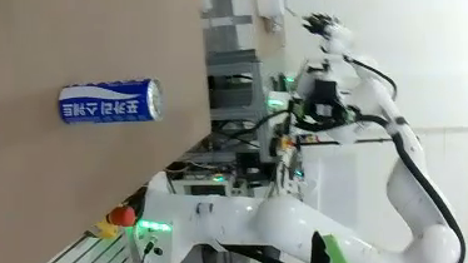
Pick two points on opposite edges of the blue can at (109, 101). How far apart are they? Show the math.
Actual size ≈ 4.9 cm
Endpoints: (109, 82), (111, 122)
Size in pixels = √((111 - 109)² + (122 - 82)²) = 40 px
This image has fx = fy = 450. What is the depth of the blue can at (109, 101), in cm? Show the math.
Distance = focal length · actual size / size in pixels = 450 · 4.9 / 40 = 55.1 cm
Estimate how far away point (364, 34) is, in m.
3.907
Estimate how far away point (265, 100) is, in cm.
256.6
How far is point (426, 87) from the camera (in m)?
3.746
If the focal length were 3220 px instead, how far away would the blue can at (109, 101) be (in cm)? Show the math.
Distance = focal length · actual size / size in pixels = 3220 · 4.9 / 40 = 394.5 cm
